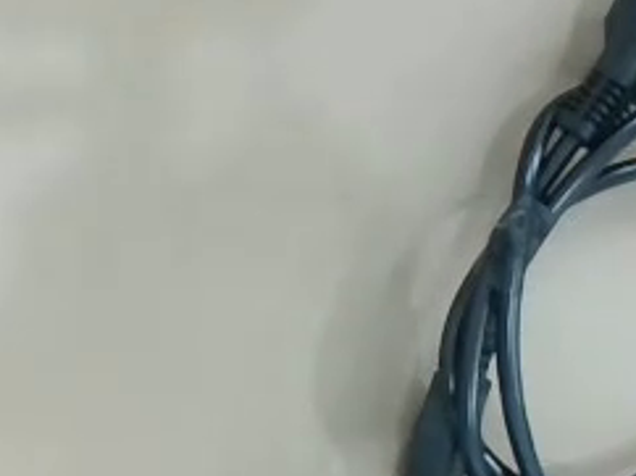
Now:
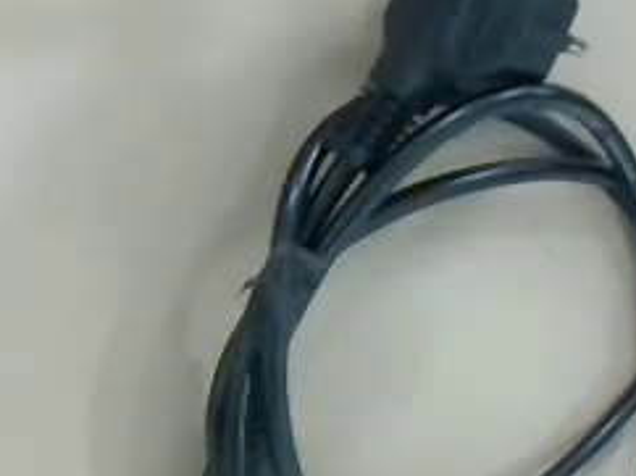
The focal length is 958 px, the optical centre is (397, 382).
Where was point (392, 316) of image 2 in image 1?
[594, 276]
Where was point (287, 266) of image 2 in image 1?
[528, 215]
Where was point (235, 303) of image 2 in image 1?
[465, 255]
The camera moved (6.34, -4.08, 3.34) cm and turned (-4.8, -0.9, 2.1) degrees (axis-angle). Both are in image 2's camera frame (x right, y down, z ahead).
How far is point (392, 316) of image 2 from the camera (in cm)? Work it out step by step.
Same point in image 1: (594, 276)
Lens distortion: small
Corrected for the turn = (594, 276) rotated by (4.8, 0.9, -2.1) degrees = (607, 186)
Disparity in x = 607 - 392 = 215 px
Pixels from centre = 607 - 397 = 210 px
Depth = (focal length * move right - pixels from centre * move ahead) / disparity = (958 * 6.34 - 210 * 3.34) / 215 = (6073.72 - 701.4) / 215 = 5372.32 / 215 = 25.0 cm
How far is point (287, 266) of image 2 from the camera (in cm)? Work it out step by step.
Same point in image 1: (528, 215)
Lens distortion: small
Corrected for the turn = (528, 215) rotated by (4.8, 0.9, -2.1) degrees = (538, 125)
Disparity in x = 538 - 287 = 251 px
Pixels from centre = 538 - 397 = 141 px
Depth = (focal length * move right - pixels from centre * move ahead) / disparity = (958 * 6.34 - 141 * 3.34) / 251 = (6073.72 - 470.94) / 251 = 5602.78 / 251 = 22.3 cm
